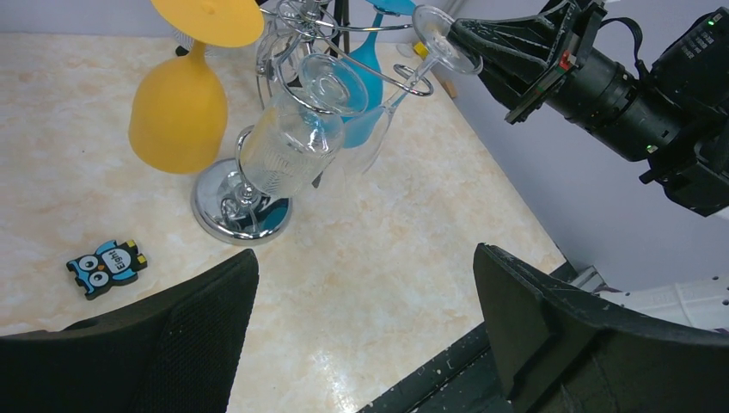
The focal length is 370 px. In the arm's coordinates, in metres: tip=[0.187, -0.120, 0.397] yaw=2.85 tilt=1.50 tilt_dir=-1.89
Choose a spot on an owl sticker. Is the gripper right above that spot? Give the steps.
Owl sticker: pixel (107, 267)
Where the gripper would land: (238, 396)
Gap right in the picture ≈ -0.178 m
Gap up in the picture ≈ 0.120 m
Picture right, in the arm's axes = (cos(yaw), sin(yaw)) = (cos(2.85), sin(2.85)) = (-0.958, 0.287)
Picture up, in the arm's axes = (-sin(yaw), cos(yaw)) = (-0.287, -0.958)
Move = gap right × picture right + gap up × picture up = -0.178 × (-0.958, 0.287) + 0.120 × (-0.287, -0.958) = (0.136, -0.166) m
Goal = tip + move = (0.187, -0.120) + (0.136, -0.166) = (0.323, -0.286) m
Length of the move = √(0.136² + (-0.166)²) = 0.215 m
Lined up (within 0.02 m)? 0.215 ≥ 0.02, so no
